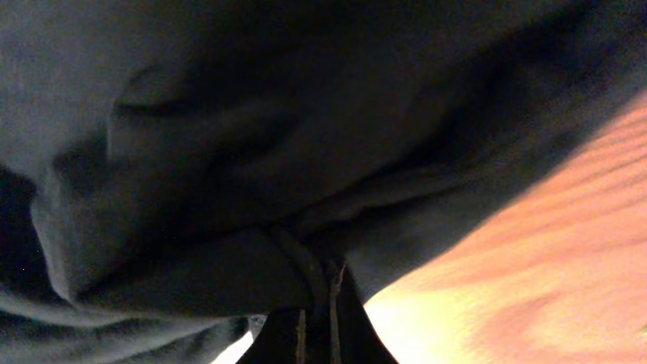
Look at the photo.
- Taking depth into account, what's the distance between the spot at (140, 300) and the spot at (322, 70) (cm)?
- My estimate is 9 cm.
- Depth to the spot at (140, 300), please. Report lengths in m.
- It's roughly 0.10 m from the lens.
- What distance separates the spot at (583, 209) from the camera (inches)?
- 5 in.
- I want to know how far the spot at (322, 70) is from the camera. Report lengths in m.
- Estimated at 0.10 m.
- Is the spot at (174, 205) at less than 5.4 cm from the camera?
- No
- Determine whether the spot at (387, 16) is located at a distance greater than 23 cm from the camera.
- No
